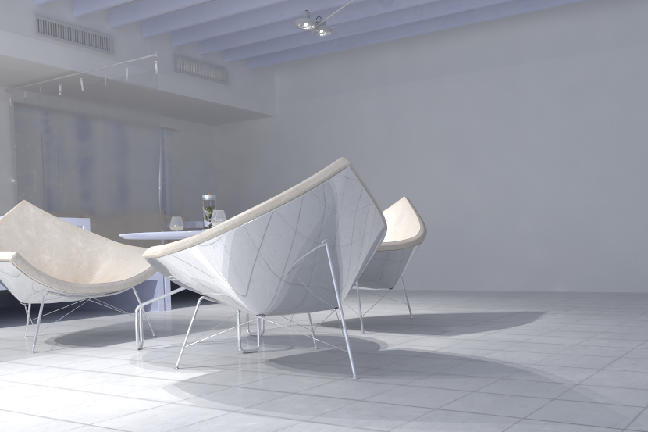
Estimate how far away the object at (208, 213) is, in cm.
332.3
